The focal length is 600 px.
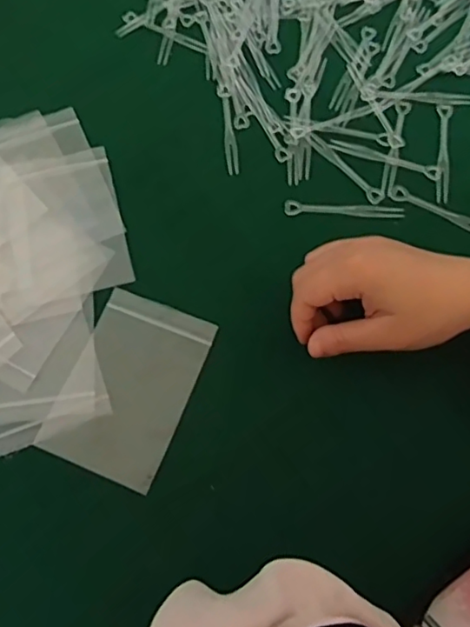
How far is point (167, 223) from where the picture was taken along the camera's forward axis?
1.471ft

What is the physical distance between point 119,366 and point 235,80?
252mm

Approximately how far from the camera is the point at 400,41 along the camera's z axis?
49.4cm

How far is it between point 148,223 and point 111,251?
35mm

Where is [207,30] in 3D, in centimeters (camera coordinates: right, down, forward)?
(-2.4, -24.0, 50.8)

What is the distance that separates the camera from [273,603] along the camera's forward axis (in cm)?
23.7

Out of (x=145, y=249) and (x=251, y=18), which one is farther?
(x=251, y=18)

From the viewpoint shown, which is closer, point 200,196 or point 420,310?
point 420,310

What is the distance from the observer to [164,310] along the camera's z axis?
16.53 inches

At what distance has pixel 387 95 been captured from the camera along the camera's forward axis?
1.566 feet

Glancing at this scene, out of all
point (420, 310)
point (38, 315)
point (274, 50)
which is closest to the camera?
point (420, 310)

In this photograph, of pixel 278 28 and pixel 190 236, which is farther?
pixel 278 28

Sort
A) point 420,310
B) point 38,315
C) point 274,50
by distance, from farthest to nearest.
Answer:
1. point 274,50
2. point 38,315
3. point 420,310

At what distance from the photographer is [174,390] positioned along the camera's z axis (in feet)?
1.36

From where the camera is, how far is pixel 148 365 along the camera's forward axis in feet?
1.37

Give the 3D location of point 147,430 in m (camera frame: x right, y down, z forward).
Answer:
(-0.059, 0.078, 0.403)

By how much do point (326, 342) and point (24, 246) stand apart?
0.23 metres

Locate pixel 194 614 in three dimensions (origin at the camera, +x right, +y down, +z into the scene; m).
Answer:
(-0.017, 0.122, 0.246)

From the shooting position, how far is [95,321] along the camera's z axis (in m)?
0.42

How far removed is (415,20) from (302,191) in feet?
0.61

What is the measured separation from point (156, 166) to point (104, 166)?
0.136 feet

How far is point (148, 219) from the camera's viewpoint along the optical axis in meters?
0.45

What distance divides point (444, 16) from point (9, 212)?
0.39 metres
